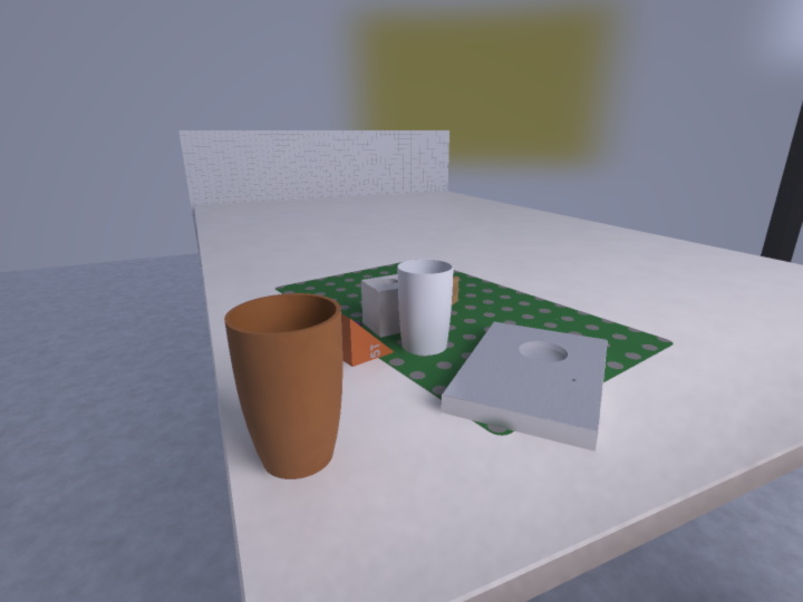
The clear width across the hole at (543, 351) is 5.2 centimetres.
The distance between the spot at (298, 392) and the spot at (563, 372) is 27.7 centimetres.
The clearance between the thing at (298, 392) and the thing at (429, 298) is 16.1 centimetres.
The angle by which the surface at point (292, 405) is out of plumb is 4°.
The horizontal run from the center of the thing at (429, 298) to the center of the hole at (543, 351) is 14.1 centimetres.
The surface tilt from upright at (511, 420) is 0°.
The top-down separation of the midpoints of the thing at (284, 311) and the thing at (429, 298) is 23.4 centimetres.
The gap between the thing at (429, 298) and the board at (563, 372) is 4.0 centimetres.
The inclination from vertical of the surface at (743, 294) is 90°.
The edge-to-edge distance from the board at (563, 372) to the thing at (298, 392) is 10.1 centimetres.
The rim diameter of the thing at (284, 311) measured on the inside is 7.5 centimetres.
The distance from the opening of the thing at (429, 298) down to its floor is 9.3 centimetres.
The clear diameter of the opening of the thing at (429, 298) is 6.2 centimetres.
